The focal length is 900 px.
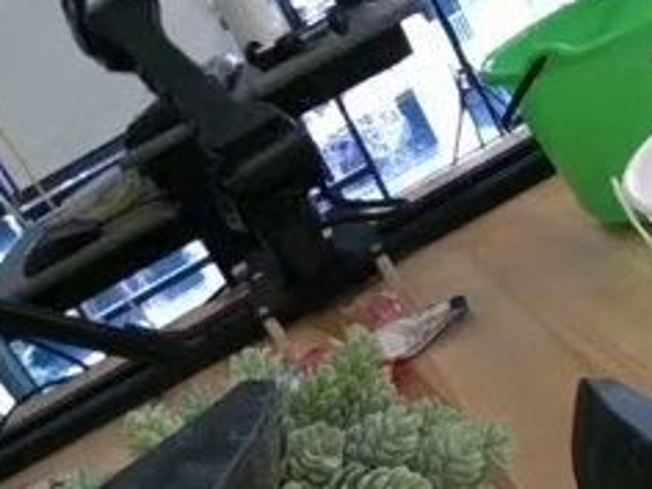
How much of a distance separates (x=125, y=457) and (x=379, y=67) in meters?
0.70

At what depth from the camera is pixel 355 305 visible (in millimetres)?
724

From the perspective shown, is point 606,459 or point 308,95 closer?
point 606,459

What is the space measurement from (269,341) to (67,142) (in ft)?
8.95

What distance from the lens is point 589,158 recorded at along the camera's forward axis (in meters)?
0.56

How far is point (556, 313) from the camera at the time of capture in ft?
1.77

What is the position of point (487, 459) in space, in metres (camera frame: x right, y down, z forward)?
(0.051, 0.068, 0.280)

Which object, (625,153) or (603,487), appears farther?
(625,153)

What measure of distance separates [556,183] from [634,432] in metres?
0.69

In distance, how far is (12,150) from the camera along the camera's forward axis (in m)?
3.30

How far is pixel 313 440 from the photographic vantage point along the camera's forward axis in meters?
0.28

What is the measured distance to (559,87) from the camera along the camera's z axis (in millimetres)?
528

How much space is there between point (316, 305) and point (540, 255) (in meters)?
0.21

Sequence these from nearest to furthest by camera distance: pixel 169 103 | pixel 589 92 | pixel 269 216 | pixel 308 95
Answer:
pixel 589 92
pixel 269 216
pixel 169 103
pixel 308 95

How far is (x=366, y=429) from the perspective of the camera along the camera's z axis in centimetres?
27.8

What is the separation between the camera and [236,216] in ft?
2.47

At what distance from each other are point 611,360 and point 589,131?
0.15 metres

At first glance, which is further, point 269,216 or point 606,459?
point 269,216

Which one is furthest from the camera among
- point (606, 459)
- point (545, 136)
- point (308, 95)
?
point (308, 95)

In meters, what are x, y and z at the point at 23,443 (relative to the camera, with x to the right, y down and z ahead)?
(-0.261, 0.172, 0.779)

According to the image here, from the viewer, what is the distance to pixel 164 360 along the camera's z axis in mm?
772

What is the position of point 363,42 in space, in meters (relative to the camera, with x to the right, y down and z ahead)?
(0.051, -0.267, 1.197)
